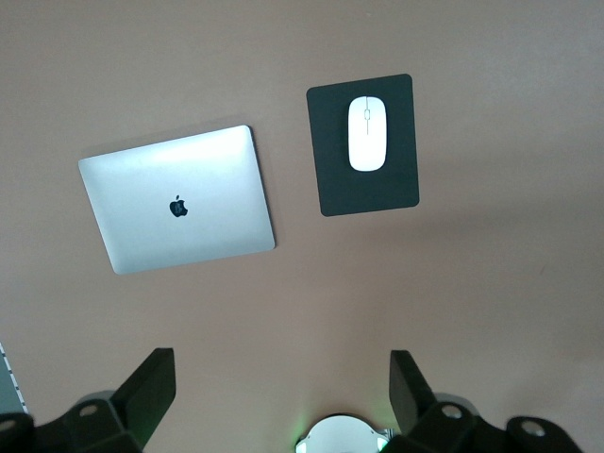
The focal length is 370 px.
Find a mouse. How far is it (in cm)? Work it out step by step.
Position in the image: (368, 109)
Opposite edges: (367, 96), (367, 171)
Apparent size = 171 - 96 = 75 px
Real size: about 11.3 cm
Distance from the camera = focal length * real size / apparent size = 370 * 11.3 / 75 = 55.7 cm
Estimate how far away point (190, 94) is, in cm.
58.8
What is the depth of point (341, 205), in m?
0.618
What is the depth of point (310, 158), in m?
0.602
